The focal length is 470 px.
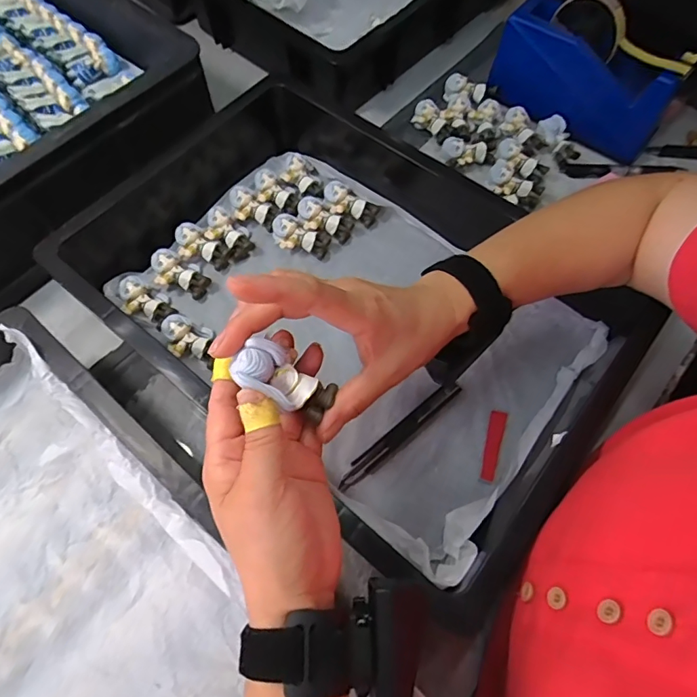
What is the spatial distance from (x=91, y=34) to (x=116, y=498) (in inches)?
20.42

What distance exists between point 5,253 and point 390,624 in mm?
489

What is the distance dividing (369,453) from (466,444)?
0.282ft

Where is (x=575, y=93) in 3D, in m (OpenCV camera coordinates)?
(0.237, -0.265, 0.490)

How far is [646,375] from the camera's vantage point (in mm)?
441

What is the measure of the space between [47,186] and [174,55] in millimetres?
180

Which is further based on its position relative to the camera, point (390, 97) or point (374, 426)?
point (390, 97)

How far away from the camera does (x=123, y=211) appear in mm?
506

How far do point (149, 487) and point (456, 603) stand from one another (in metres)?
0.223

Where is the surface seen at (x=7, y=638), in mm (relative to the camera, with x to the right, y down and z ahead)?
(-241, 205, 333)

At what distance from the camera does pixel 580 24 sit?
465mm

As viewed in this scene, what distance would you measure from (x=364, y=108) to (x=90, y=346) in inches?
16.68

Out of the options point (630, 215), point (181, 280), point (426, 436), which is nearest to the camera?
point (630, 215)

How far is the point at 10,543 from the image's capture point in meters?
0.355

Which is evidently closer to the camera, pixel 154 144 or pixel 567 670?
pixel 567 670

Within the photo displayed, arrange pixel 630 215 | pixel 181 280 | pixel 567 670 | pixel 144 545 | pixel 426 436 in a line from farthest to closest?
pixel 181 280 > pixel 426 436 > pixel 144 545 > pixel 630 215 > pixel 567 670

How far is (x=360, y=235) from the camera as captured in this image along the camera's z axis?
514mm

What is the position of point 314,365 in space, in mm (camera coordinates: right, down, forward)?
(-21, 10, 291)

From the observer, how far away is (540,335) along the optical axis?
45.0cm

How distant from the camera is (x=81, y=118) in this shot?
0.433 metres

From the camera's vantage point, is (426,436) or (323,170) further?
(323,170)

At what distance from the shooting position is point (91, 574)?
348 mm

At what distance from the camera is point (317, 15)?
25.21 inches
